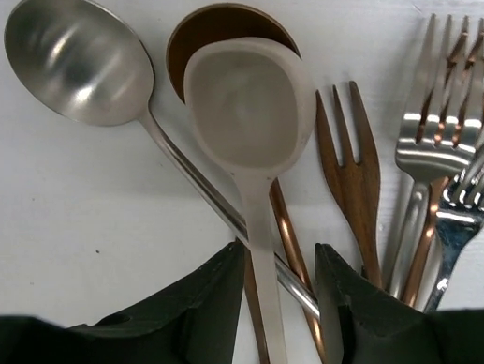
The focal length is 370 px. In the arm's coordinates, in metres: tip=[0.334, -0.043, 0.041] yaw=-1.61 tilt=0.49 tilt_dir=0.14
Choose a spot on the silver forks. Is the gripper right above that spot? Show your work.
Silver forks: at (443, 144)
Where the gripper would land: (283, 224)
Gap right in the image: about 0.060 m
Gap up in the image: about 0.043 m
Image right, in the arm's axes = (cos(yaw), sin(yaw)) = (cos(-1.61), sin(-1.61)) = (-0.039, -0.999)
Image up, in the arm's axes = (-sin(yaw), cos(yaw)) = (0.999, -0.039)
Move = gap right * image right + gap up * image up = 0.060 * (-0.039, -0.999) + 0.043 * (0.999, -0.039) = (0.041, -0.062) m
New position = tip + move = (0.334, -0.043) + (0.041, -0.062) = (0.375, -0.105) m
Distance to move = sqrt(0.041^2 + (-0.062)^2) = 0.074 m
Lined up (within 0.02 m)? 0.074 >= 0.02, so no
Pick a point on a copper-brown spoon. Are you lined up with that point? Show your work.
Copper-brown spoon: at (224, 22)
Where the gripper would land: (283, 224)
Gap right in the image: about -0.016 m
Gap up in the image: about 0.083 m
Image right, in the arm's axes = (cos(yaw), sin(yaw)) = (cos(-1.61), sin(-1.61)) = (-0.039, -0.999)
Image up, in the arm's axes = (-sin(yaw), cos(yaw)) = (0.999, -0.039)
Move = gap right * image right + gap up * image up = -0.016 * (-0.039, -0.999) + 0.083 * (0.999, -0.039) = (0.084, 0.013) m
New position = tip + move = (0.334, -0.043) + (0.084, 0.013) = (0.418, -0.030) m
Distance to move = sqrt(0.084^2 + 0.013^2) = 0.085 m
Lined up (within 0.02 m)? 0.085 >= 0.02, so no
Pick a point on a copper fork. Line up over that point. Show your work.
Copper fork: at (349, 159)
Where the gripper would land: (283, 224)
Gap right in the image: about 0.029 m
Gap up in the image: about 0.032 m
Image right, in the arm's axes = (cos(yaw), sin(yaw)) = (cos(-1.61), sin(-1.61)) = (-0.039, -0.999)
Image up, in the arm's axes = (-sin(yaw), cos(yaw)) = (0.999, -0.039)
Move = gap right * image right + gap up * image up = 0.029 * (-0.039, -0.999) + 0.032 * (0.999, -0.039) = (0.031, -0.030) m
New position = tip + move = (0.334, -0.043) + (0.031, -0.030) = (0.365, -0.073) m
Distance to move = sqrt(0.031^2 + (-0.030)^2) = 0.043 m
Lined up already (within 0.02 m)? 0.043 >= 0.02, so no
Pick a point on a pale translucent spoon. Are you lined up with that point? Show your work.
Pale translucent spoon: at (246, 102)
Where the gripper would land: (283, 224)
Gap right in the image: about -0.009 m
Gap up in the image: about 0.059 m
Image right, in the arm's axes = (cos(yaw), sin(yaw)) = (cos(-1.61), sin(-1.61)) = (-0.039, -0.999)
Image up, in the arm's axes = (-sin(yaw), cos(yaw)) = (0.999, -0.039)
Move = gap right * image right + gap up * image up = -0.009 * (-0.039, -0.999) + 0.059 * (0.999, -0.039) = (0.059, 0.007) m
New position = tip + move = (0.334, -0.043) + (0.059, 0.007) = (0.393, -0.036) m
Distance to move = sqrt(0.059^2 + 0.007^2) = 0.059 m
Lined up (within 0.02 m)? 0.059 >= 0.02, so no
